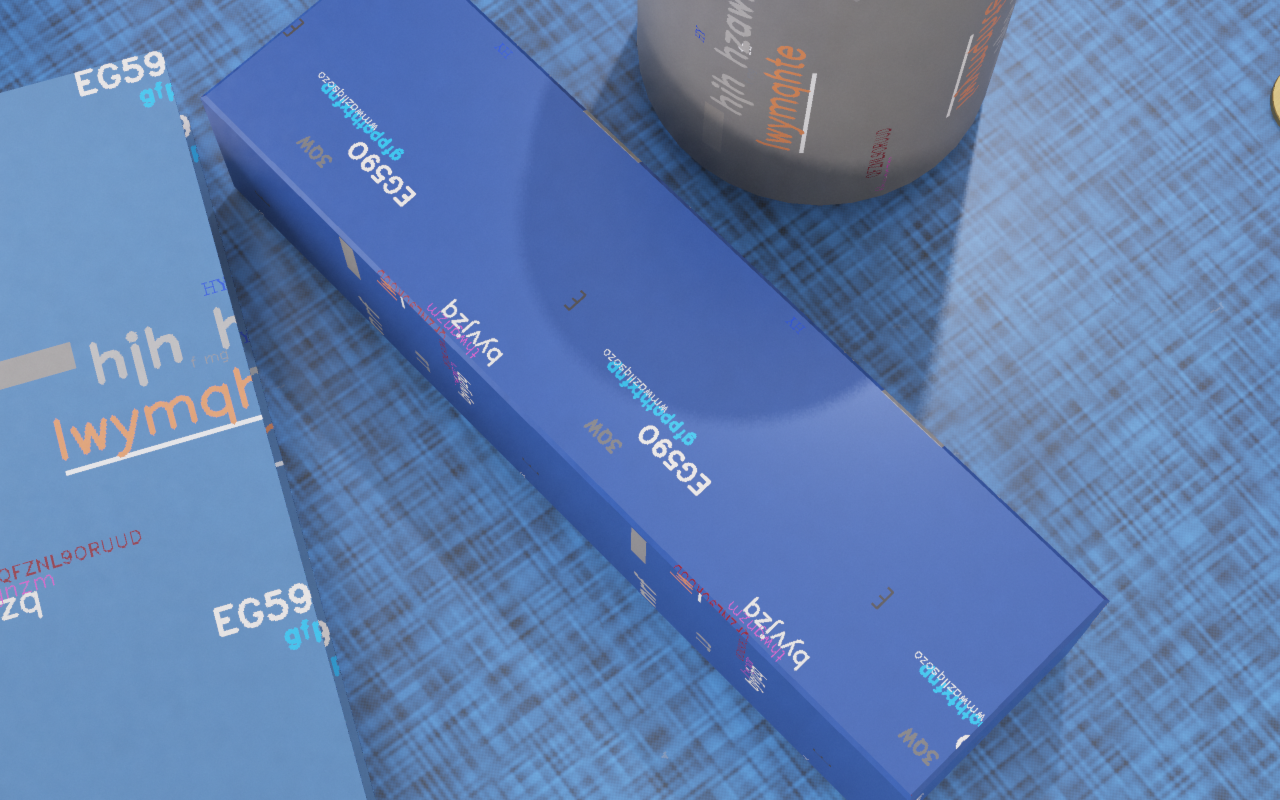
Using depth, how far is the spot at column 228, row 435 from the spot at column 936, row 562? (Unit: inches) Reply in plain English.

About 4.8 inches apart.

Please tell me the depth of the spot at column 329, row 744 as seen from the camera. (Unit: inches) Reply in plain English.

It's 14.8 inches away.

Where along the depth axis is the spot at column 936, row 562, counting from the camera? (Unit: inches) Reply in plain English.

I'd estimate 14.7 inches.

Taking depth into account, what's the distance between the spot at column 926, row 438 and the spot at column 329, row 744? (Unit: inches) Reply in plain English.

Close to 4.4 inches.

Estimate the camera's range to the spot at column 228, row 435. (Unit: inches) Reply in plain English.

15.5 inches.

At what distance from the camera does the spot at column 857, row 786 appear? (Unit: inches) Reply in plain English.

The spot at column 857, row 786 sits about 15.1 inches away.

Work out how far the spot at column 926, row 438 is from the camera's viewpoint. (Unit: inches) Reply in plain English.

15.0 inches from the camera.

